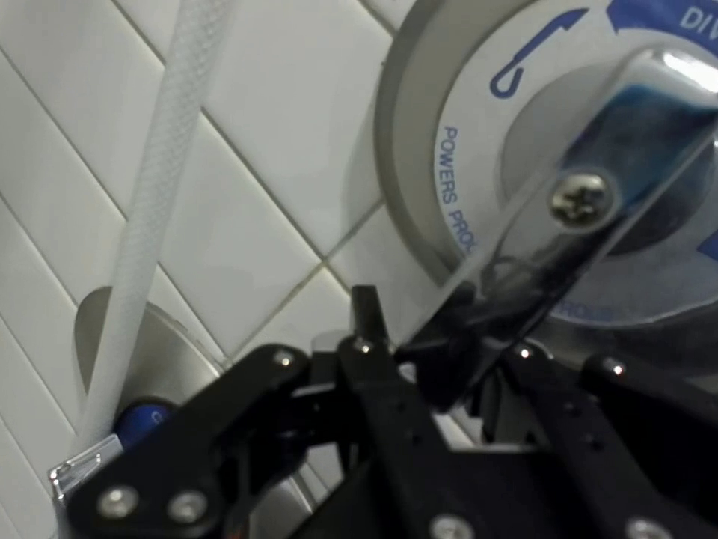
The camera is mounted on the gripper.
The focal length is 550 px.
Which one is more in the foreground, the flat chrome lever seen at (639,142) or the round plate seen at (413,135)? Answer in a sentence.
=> The flat chrome lever sits closer.
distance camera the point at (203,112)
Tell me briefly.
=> Close to 0.207 m.
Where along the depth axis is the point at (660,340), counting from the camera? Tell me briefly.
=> About 0.155 m.
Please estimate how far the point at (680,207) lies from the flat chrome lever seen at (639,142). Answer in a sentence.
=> That's roughly 0.048 m.
